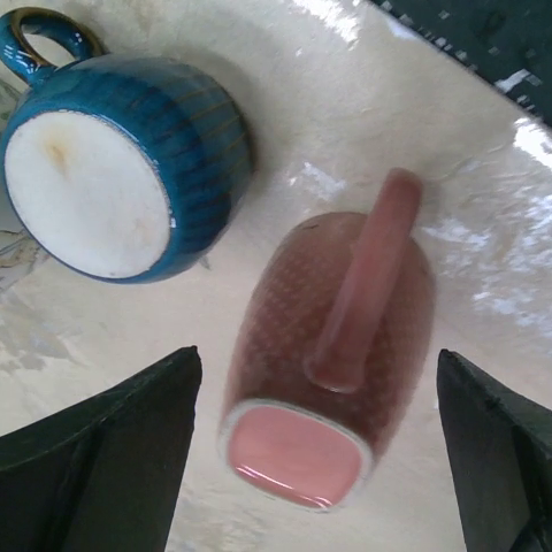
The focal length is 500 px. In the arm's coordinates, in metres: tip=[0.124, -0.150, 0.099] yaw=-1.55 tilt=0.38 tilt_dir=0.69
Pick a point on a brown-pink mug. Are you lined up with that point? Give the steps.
Brown-pink mug: pixel (335, 311)
Spot straight below the gripper: (319, 361)
Offset right in the picture ≈ 0.002 m
Offset up in the picture ≈ 0.011 m
Picture right, in the arm's axes = (cos(yaw), sin(yaw)) = (cos(-1.55), sin(-1.55)) = (0.021, -1.000)
Picture up, in the arm's axes = (-sin(yaw), cos(yaw)) = (1.000, 0.021)
Move = offset right × picture right + offset up × picture up = 0.002 × (0.021, -1.000) + 0.011 × (1.000, 0.021) = (0.011, -0.002) m
New position = tip + move = (0.124, -0.150) + (0.011, -0.002) = (0.135, -0.152) m
Distance to move = √(0.011² + (-0.002)²) = 0.011 m
Lined up (within 0.02 m)? 0.011 < 0.02, so yes
